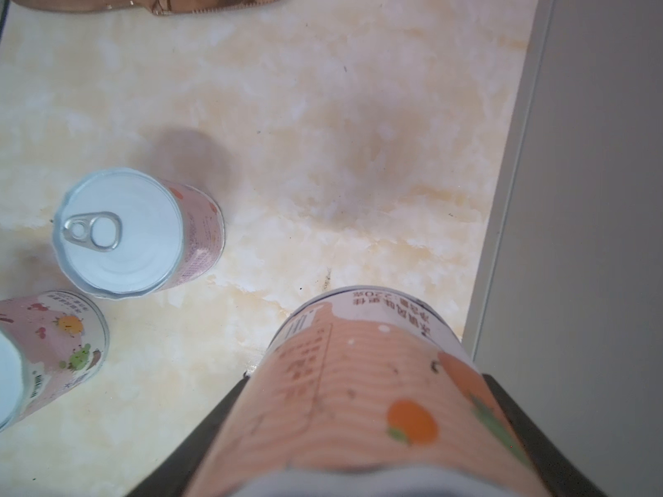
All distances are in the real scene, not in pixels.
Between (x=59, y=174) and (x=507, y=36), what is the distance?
39.1 cm

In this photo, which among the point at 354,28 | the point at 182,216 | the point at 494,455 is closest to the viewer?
the point at 494,455

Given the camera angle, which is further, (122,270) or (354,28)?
(354,28)

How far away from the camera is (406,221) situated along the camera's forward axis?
236mm

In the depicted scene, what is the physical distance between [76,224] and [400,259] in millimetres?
219

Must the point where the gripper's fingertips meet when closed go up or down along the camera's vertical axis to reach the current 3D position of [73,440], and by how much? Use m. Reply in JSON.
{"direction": "down", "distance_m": 0.094}

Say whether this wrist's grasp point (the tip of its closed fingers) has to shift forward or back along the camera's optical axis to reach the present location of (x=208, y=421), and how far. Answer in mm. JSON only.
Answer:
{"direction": "back", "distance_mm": 19}

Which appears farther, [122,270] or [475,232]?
[475,232]

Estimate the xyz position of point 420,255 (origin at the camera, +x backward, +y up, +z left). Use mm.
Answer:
(-237, -5, -79)

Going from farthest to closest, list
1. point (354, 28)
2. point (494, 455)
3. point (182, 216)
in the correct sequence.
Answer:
1. point (354, 28)
2. point (182, 216)
3. point (494, 455)

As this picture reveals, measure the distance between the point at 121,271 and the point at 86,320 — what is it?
0.275 ft

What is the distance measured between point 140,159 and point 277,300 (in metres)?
0.15

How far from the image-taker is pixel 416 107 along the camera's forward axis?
23.1 cm

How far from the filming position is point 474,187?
23.3cm

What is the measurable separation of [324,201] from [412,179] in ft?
0.26

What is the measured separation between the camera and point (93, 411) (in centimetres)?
25.0

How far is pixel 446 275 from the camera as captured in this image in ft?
0.78

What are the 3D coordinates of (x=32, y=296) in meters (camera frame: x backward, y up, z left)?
(-0.229, -0.032, 0.214)

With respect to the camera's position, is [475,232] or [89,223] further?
[475,232]

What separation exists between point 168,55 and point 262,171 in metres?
0.11

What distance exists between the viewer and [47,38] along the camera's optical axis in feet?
0.78

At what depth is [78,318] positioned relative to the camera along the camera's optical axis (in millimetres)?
229

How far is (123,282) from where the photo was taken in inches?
7.24

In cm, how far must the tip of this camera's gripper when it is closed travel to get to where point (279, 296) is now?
15.5

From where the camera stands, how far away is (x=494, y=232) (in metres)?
0.23

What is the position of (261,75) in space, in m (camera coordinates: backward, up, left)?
(-0.233, 0.134, 0.057)

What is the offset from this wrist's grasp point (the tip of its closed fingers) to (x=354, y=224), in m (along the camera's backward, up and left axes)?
(-0.141, 0.067, -0.011)
